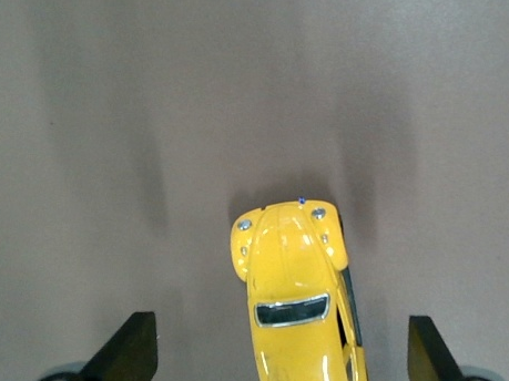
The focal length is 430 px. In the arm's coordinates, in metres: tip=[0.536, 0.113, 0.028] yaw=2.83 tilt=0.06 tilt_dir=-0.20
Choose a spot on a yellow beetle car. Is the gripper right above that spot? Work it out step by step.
Yellow beetle car: pixel (293, 299)
Going straight down, the gripper lands at: (286, 323)
Error right in the picture ≈ 0.003 m
Error up in the picture ≈ 0.008 m
Picture right, in the arm's axes = (cos(yaw), sin(yaw)) = (cos(2.83), sin(2.83)) = (-0.952, 0.307)
Picture up, in the arm's axes = (-sin(yaw), cos(yaw)) = (-0.307, -0.952)
Move = error right · picture right + error up · picture up = 0.003 · (-0.952, 0.307) + 0.008 · (-0.307, -0.952) = (-0.005, -0.007) m
New position = tip + move = (0.536, 0.113) + (-0.005, -0.007) = (0.531, 0.106) m
Distance to move = √((-0.005)² + (-0.007)²) = 0.009 m
Lined up (within 0.02 m)? 0.009 < 0.02, so yes
